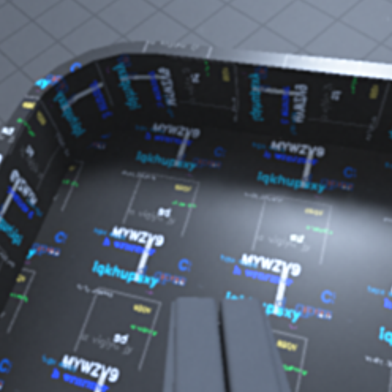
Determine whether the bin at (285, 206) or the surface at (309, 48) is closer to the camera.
Going with the bin at (285, 206).
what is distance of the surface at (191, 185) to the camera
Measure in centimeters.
It's 26.9 cm away.
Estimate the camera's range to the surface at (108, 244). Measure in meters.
Estimated at 0.257 m.
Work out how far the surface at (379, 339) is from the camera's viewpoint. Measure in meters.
0.219 m, roughly.
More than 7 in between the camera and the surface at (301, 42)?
yes
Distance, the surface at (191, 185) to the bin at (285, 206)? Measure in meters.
Roughly 0.049 m.
